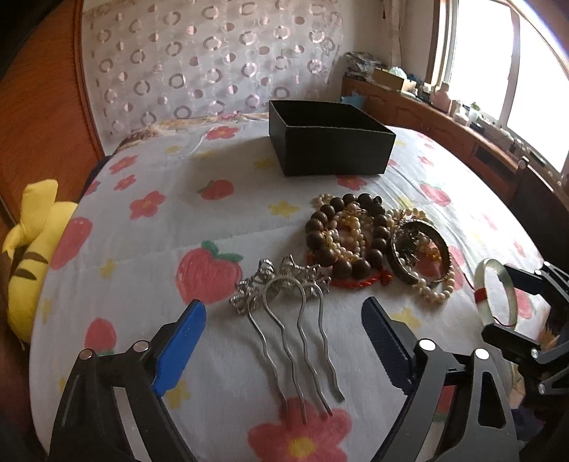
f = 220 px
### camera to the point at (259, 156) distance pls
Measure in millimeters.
252 millimeters

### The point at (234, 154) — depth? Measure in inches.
10.1 inches

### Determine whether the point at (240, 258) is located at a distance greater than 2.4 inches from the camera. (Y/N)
Y

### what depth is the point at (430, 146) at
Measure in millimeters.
351 millimeters

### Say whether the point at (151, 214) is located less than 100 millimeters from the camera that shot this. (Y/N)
N

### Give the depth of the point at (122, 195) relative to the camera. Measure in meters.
0.201 meters

